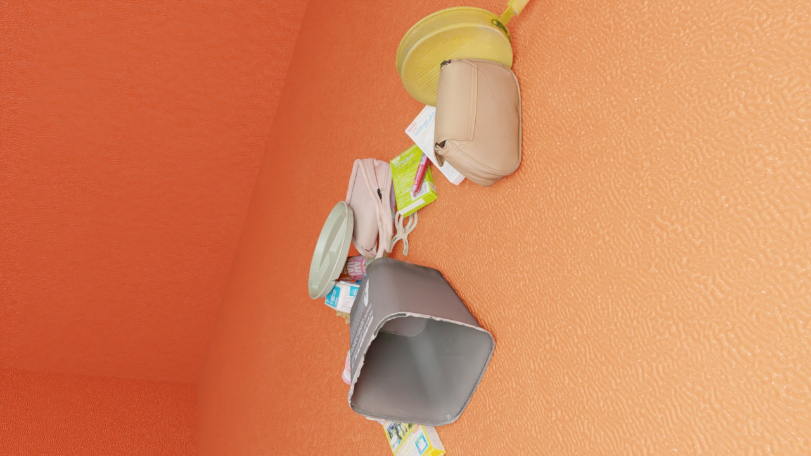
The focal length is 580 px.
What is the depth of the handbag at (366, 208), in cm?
127.3
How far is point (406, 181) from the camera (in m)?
1.20
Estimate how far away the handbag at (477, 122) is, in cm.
93.0
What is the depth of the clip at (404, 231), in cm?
122.8
